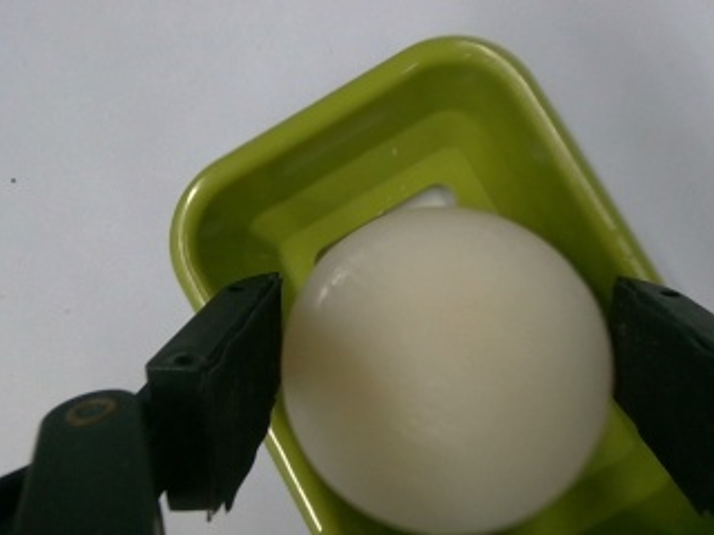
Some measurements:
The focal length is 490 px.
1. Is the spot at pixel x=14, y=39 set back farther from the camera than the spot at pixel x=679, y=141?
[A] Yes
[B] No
A
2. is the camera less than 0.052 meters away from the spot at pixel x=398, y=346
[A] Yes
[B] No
B
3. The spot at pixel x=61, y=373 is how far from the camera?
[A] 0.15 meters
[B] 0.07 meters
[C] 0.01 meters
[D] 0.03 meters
A
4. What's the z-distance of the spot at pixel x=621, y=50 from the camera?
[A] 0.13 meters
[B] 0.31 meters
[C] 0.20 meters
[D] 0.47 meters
A
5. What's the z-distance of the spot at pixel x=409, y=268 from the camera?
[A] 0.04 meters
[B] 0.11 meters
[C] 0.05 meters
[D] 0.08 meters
D
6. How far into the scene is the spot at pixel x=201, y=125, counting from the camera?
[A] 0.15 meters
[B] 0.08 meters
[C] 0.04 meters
A
